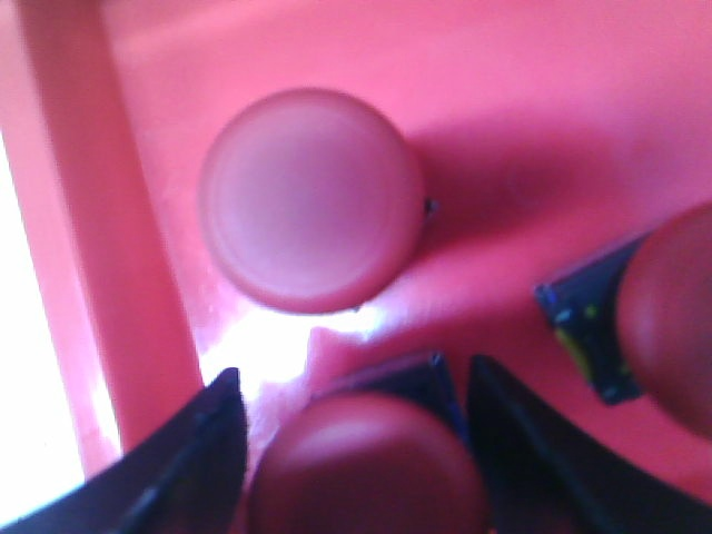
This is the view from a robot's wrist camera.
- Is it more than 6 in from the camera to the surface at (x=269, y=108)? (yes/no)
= no
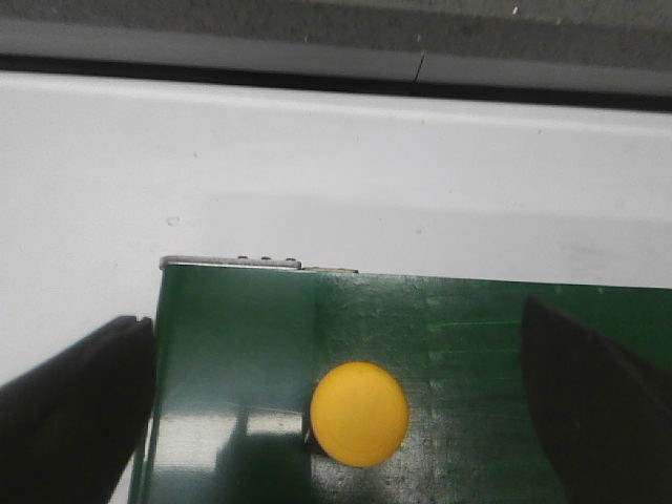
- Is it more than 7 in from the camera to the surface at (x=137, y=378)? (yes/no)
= no
